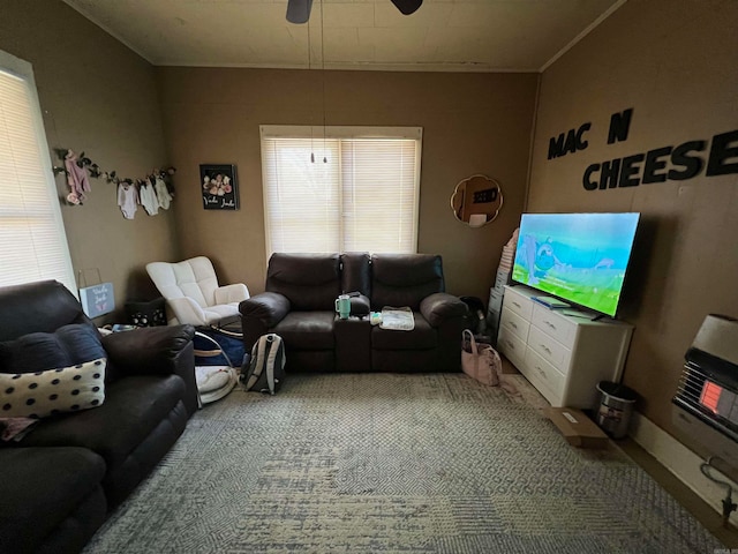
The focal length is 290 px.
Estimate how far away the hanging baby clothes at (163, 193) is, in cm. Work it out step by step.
Opposite edges: (159, 176), (166, 210)
Actual size: about 36.8 cm
Size in the image = sqrt((166 - 159)^2 + (210 - 176)^2) = 35 px
Distance = focal length * actual size / size in the image = 290 * 36.8 / 35 = 304.9 cm
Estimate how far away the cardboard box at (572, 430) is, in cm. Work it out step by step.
Opposite edges: (545, 410), (607, 446)
Actual size: about 44.8 cm
Size in the image = sqrt((607 - 545)^2 + (446 - 410)^2) = 72 px
Distance = focal length * actual size / size in the image = 290 * 44.8 / 72 = 180.4 cm
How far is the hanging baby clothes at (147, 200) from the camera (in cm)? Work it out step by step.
Opposite edges: (145, 180), (153, 215)
Actual size: about 36.9 cm
Size in the image = sqrt((153 - 145)^2 + (215 - 180)^2) = 36 px
Distance = focal length * actual size / size in the image = 290 * 36.9 / 36 = 297.2 cm
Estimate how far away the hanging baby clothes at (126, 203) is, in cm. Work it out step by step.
Opposite edges: (127, 182), (128, 219)
Actual size: about 34.5 cm
Size in the image = sqrt((128 - 127)^2 + (219 - 182)^2) = 37 px
Distance = focal length * actual size / size in the image = 290 * 34.5 / 37 = 270.4 cm
